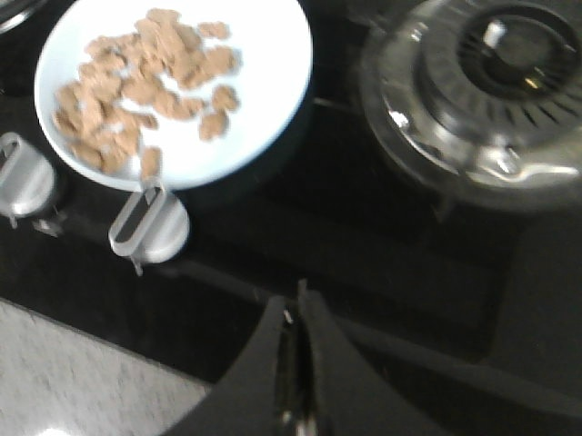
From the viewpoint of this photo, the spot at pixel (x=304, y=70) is 28.6 centimetres away.
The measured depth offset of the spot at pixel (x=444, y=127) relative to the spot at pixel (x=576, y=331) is 3.9 centimetres.
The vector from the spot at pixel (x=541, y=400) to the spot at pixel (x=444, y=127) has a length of 15.8 centimetres.
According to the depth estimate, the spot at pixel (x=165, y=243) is 25.9 centimetres from the camera.
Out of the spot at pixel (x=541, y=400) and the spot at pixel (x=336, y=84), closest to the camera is the spot at pixel (x=541, y=400).
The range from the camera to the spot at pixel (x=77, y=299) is 27.3 centimetres.
